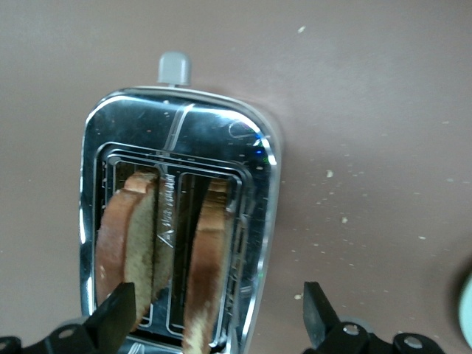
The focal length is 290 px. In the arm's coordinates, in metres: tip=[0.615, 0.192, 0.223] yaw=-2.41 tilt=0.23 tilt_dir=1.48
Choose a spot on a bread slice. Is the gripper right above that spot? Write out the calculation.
Bread slice: pixel (209, 261)
Going straight down, the gripper lands at: (225, 274)
Error right in the image ≈ -0.009 m
Error up in the image ≈ 0.012 m
Image right, in the arm's axes = (cos(yaw), sin(yaw)) = (cos(-2.41), sin(-2.41)) = (-0.744, -0.668)
Image up, in the arm's axes = (-sin(yaw), cos(yaw)) = (0.668, -0.744)
Move = error right × image right + error up × image up = -0.009 × (-0.744, -0.668) + 0.012 × (0.668, -0.744) = (0.015, -0.003) m
New position = tip + move = (0.615, 0.192) + (0.015, -0.003) = (0.630, 0.189) m
Length of the move = √(0.015² + (-0.003)²) = 0.015 m
Lined up (within 0.02 m)? 0.015 < 0.02, so yes
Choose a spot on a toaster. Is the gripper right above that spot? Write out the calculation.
Toaster: pixel (194, 136)
Going straight down, the gripper lands at: (225, 274)
Error right in the image ≈ -0.026 m
Error up in the image ≈ 0.083 m
Image right, in the arm's axes = (cos(yaw), sin(yaw)) = (cos(-2.41), sin(-2.41)) = (-0.744, -0.668)
Image up, in the arm's axes = (-sin(yaw), cos(yaw)) = (0.668, -0.744)
Move = error right × image right + error up × image up = -0.026 × (-0.744, -0.668) + 0.083 × (0.668, -0.744) = (0.075, -0.044) m
New position = tip + move = (0.615, 0.192) + (0.075, -0.044) = (0.690, 0.148) m
Length of the move = √(0.075² + (-0.044)²) = 0.087 m
Lined up (within 0.02 m)? 0.087 ≥ 0.02, so no
